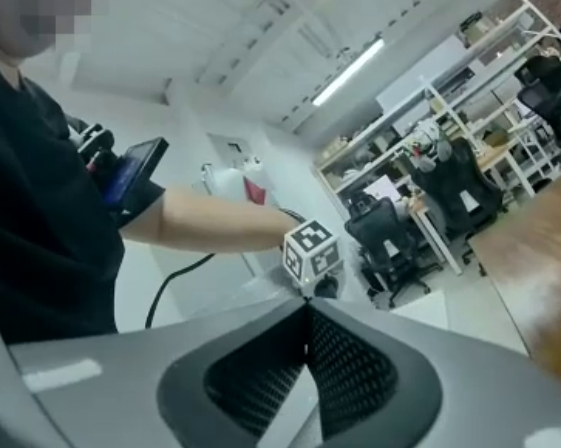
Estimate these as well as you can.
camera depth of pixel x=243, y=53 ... 1.94 m
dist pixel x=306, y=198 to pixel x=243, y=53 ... 1.75 m
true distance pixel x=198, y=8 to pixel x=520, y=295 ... 2.28 m
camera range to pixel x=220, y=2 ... 1.33 m
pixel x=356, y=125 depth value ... 4.09 m
